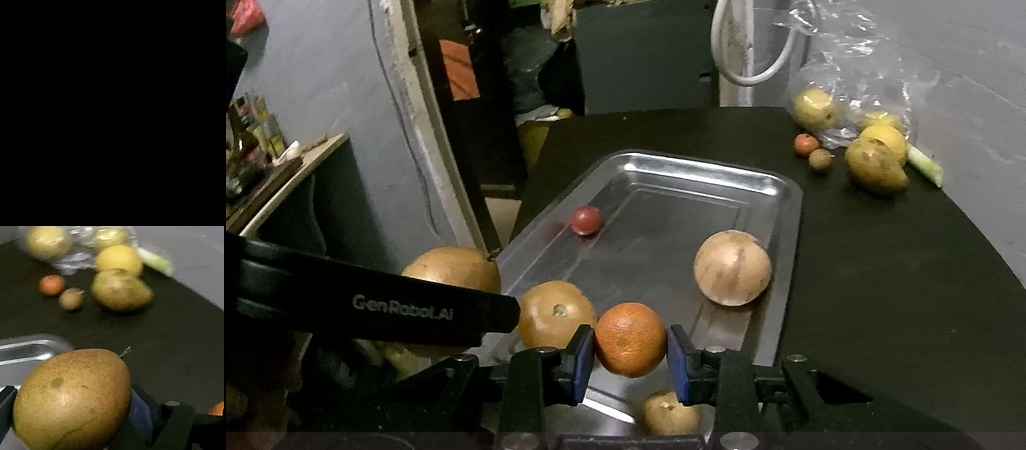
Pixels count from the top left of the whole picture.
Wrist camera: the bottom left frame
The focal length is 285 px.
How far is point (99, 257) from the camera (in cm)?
37.1
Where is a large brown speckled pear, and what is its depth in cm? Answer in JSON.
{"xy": [72, 403], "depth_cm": 12.2}
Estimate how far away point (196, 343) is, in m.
0.318
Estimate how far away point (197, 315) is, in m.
0.352
